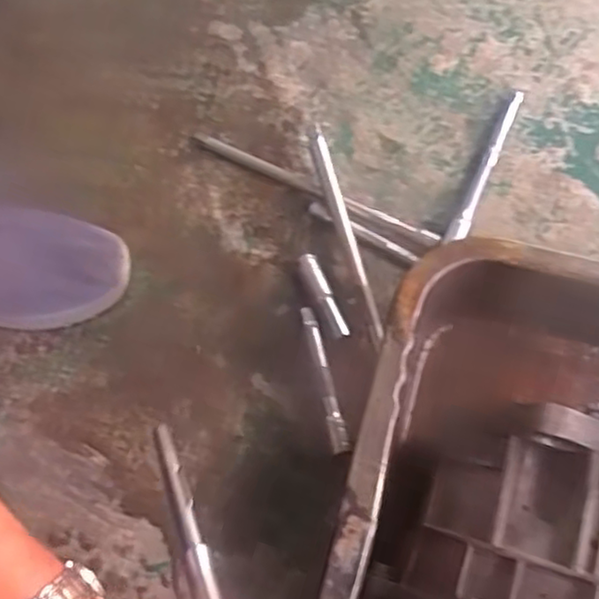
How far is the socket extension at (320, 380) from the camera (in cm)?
55.1
